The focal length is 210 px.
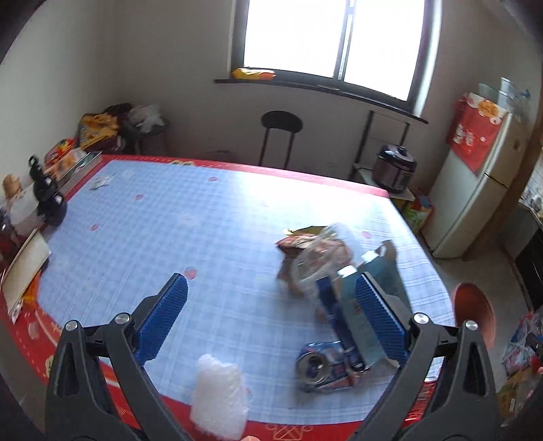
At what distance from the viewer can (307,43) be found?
1.01 m

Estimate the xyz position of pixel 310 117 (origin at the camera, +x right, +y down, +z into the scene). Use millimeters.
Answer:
(252, -656, 1253)

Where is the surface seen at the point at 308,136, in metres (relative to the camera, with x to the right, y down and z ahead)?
(0.253, -0.559, 1.348)

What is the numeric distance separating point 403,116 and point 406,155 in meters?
0.38

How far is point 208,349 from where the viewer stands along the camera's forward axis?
0.27 metres

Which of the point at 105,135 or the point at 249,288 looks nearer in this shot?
the point at 249,288

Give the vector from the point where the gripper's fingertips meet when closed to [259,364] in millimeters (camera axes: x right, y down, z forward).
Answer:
(-19, 185, 126)

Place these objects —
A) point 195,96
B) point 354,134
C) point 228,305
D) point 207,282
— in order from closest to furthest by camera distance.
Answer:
point 228,305 → point 207,282 → point 195,96 → point 354,134

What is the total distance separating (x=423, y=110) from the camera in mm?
1129

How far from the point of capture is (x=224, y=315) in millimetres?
313

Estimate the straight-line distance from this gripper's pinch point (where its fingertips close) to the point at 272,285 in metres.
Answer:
0.25

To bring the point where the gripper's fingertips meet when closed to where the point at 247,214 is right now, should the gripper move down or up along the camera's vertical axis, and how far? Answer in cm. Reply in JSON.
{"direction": "up", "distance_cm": 4.2}

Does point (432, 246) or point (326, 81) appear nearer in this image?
point (326, 81)

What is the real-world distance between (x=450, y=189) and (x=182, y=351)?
6.133 ft

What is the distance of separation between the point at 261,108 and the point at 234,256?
111.4 cm

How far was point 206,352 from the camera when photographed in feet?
0.86

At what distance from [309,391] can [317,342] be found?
3.37 inches

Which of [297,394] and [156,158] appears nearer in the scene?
[297,394]

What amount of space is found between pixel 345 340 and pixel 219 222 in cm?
35.5

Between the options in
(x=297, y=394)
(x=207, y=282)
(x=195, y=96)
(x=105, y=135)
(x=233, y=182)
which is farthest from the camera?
(x=195, y=96)

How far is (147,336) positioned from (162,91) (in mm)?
1490

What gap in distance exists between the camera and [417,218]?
1384 millimetres

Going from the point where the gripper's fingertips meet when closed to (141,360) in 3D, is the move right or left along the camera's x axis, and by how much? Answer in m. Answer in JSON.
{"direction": "left", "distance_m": 0.050}

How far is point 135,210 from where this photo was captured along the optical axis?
1.528 ft

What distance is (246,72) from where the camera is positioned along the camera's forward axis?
3.419ft

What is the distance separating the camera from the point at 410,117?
1182mm

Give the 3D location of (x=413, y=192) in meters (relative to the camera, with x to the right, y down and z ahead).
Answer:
(1.260, -0.223, 1.539)
